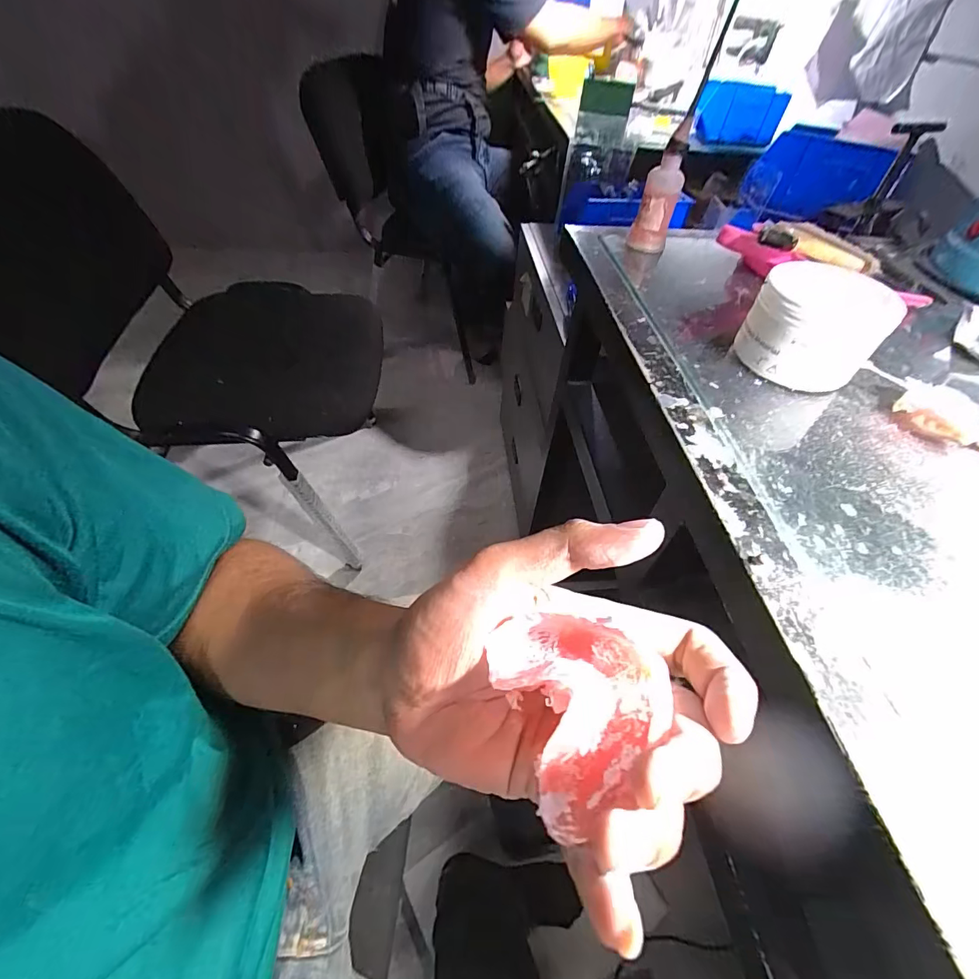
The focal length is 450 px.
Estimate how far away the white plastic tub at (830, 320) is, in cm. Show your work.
Opposite edges: (761, 284), (879, 346)
Real size ≈ 10.2 cm
Apparent size = sqrt((879 - 761)^2 + (346 - 284)^2) = 133 px
Distance from the camera = focal length * real size / apparent size = 450 * 10.2 / 133 = 34.5 cm
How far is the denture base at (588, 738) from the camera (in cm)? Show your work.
Opposite edges: (570, 614), (570, 846)
Real size ≈ 7.9 cm
Apparent size = 846 - 614 = 232 px
Distance from the camera = focal length * real size / apparent size = 450 * 7.9 / 232 = 15.3 cm
